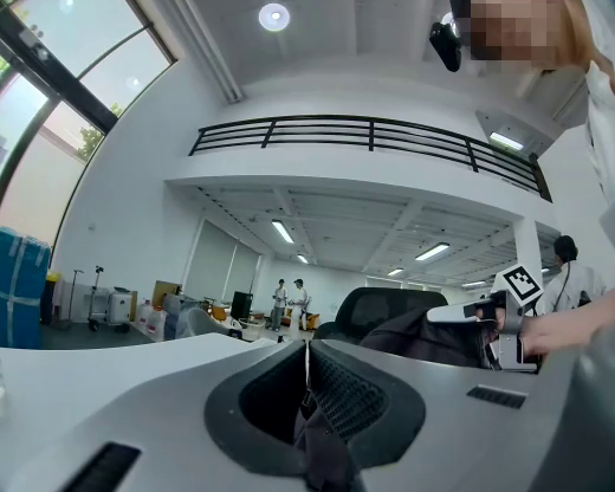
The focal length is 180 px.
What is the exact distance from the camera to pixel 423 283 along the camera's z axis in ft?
17.68

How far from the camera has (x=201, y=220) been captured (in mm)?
3330

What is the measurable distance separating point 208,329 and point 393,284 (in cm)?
573.0

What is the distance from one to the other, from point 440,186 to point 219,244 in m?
4.35

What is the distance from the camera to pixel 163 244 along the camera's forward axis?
2.54 m

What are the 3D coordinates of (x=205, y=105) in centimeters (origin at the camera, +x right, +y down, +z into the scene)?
(-199.2, -279.4, 272.1)

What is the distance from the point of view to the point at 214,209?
142.89 inches

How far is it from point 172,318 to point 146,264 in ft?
3.22

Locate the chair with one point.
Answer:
(380, 305)

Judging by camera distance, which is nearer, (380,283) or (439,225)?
(439,225)

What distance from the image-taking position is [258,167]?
207.1 centimetres

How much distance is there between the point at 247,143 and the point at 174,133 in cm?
136.9

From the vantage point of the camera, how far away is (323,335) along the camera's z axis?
57.0 cm

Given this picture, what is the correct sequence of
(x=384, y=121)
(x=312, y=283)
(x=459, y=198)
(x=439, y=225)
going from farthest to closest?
(x=312, y=283) > (x=439, y=225) > (x=384, y=121) > (x=459, y=198)

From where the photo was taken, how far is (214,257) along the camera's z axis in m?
3.95

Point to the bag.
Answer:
(422, 338)

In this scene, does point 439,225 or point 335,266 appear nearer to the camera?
point 439,225

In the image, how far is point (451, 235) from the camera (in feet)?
9.30

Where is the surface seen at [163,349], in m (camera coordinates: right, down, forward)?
(-0.535, 0.383, 0.494)
